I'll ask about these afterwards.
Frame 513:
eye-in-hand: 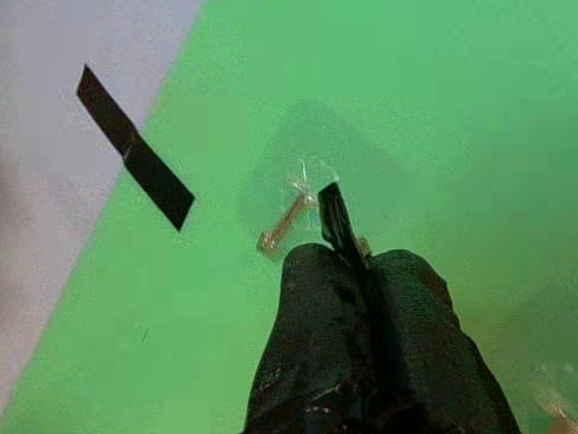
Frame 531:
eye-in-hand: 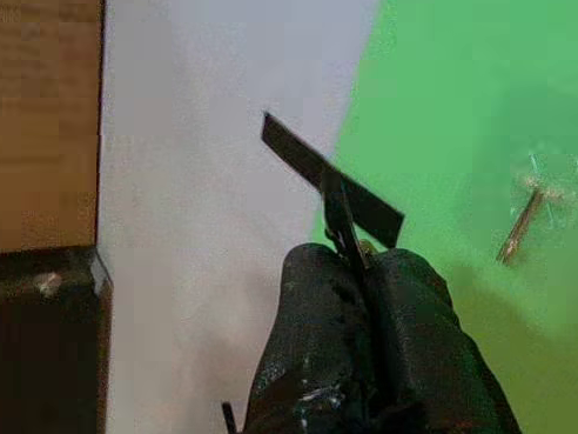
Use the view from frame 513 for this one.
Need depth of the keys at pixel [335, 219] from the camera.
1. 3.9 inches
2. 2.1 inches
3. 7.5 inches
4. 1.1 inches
1. 3.9 inches

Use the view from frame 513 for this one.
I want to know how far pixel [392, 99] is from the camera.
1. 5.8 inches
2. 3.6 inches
1. 5.8 inches

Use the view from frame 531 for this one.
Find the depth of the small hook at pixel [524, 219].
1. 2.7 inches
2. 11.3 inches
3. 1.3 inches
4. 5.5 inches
4. 5.5 inches

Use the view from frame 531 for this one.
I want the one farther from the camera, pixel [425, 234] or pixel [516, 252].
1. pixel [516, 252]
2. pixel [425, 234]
2. pixel [425, 234]

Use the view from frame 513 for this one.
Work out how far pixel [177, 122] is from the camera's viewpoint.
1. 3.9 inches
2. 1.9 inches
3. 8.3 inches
3. 8.3 inches

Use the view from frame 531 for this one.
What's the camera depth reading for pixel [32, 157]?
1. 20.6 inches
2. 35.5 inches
1. 20.6 inches

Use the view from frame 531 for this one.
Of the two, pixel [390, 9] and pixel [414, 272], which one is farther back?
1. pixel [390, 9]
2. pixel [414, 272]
1. pixel [390, 9]

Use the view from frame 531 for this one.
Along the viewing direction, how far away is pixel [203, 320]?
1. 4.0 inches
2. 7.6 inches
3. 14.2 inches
3. 14.2 inches

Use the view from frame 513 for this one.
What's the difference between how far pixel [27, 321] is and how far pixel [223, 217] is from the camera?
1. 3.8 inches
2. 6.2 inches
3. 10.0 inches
1. 3.8 inches

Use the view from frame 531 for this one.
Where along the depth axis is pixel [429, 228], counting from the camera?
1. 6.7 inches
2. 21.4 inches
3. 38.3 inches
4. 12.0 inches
1. 6.7 inches

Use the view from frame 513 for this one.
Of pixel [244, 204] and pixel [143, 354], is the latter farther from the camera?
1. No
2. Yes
2. Yes

